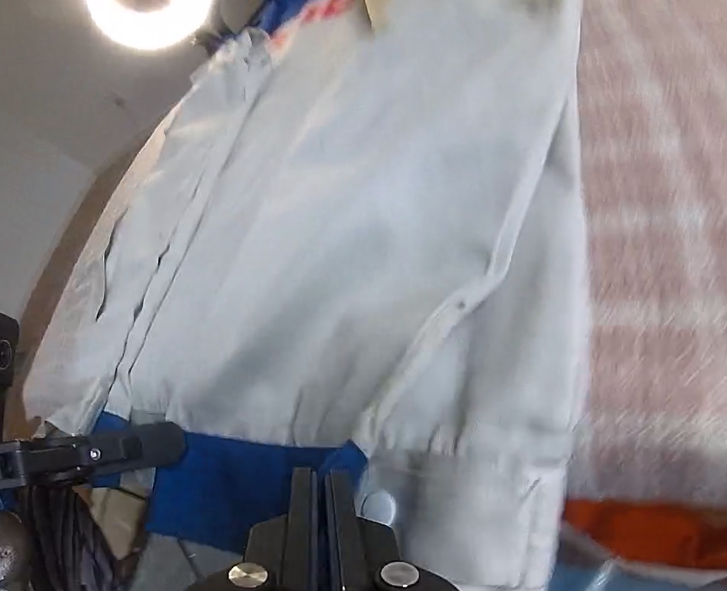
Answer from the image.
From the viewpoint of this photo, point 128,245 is 39.8 centimeters away.
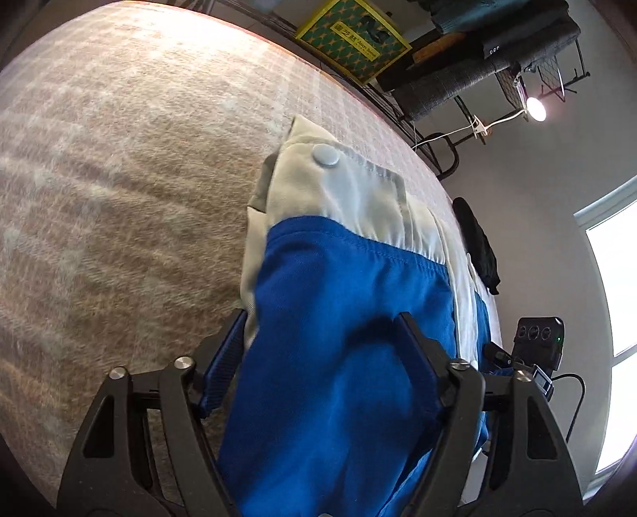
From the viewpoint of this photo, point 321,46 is 65.1 centimeters away.
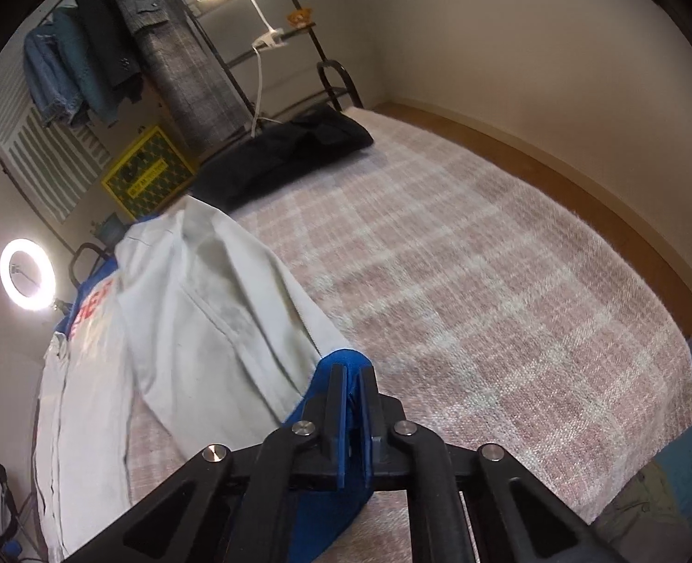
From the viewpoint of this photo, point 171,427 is 18.1 centimeters away.
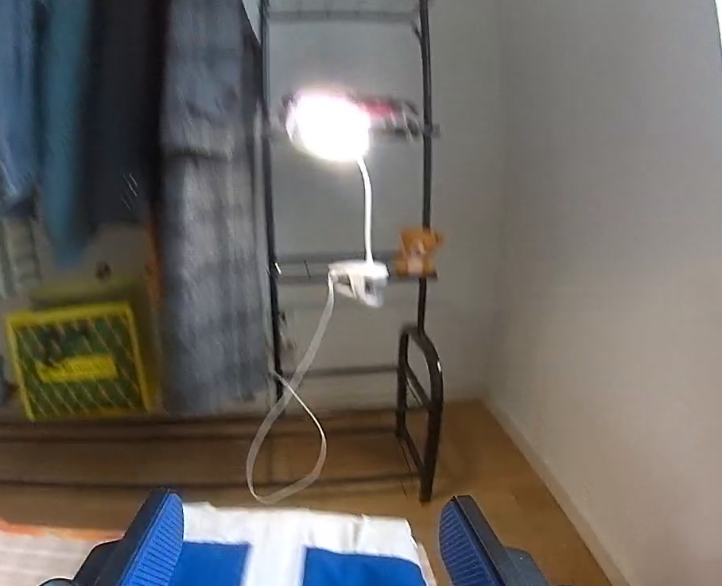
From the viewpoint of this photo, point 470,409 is 166.3 centimeters away.
